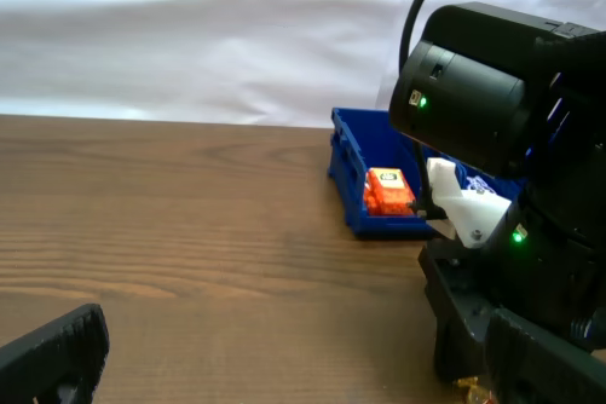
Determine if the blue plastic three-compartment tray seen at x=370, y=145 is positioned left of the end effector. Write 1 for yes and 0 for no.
0
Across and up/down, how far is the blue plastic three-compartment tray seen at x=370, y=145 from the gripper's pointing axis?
right 80 millimetres, down 105 millimetres
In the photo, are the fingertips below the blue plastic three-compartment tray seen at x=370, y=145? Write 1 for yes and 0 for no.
1
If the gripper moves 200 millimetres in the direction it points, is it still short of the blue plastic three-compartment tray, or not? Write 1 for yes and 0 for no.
1
